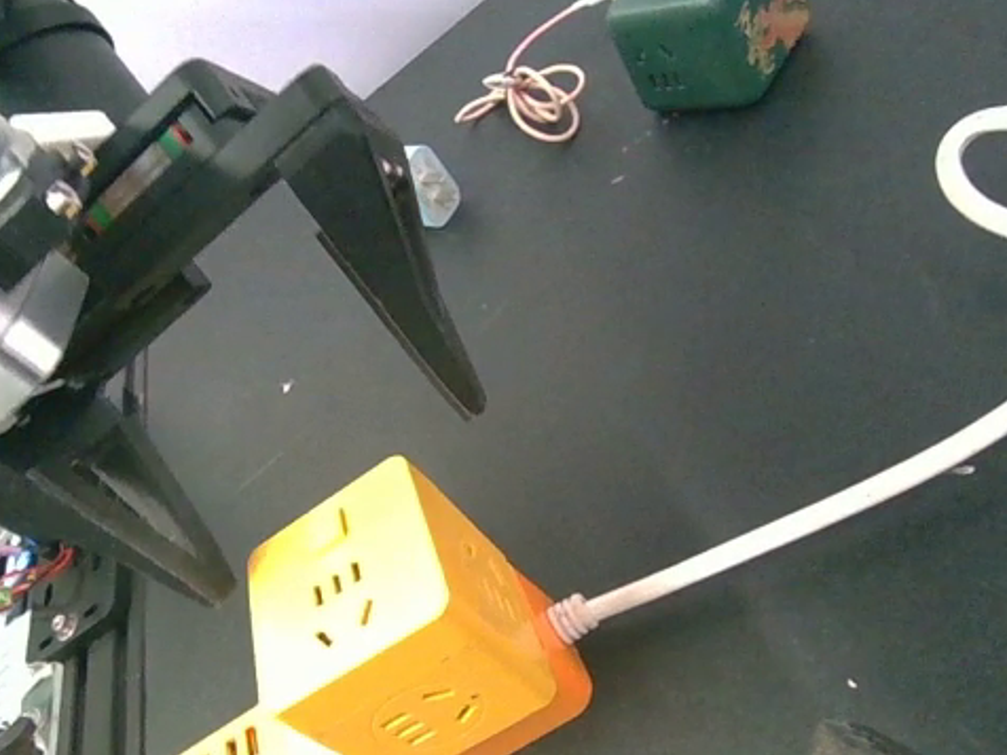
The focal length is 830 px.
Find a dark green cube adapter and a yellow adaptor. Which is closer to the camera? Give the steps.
Dark green cube adapter: at (703, 41), depth: about 33.3 cm
Yellow adaptor: at (413, 665), depth: about 20.5 cm
Compare the depths: 20.5 < 33.3
Closer: yellow adaptor
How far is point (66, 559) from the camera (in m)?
0.472
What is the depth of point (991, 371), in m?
0.239
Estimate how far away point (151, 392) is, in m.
0.557
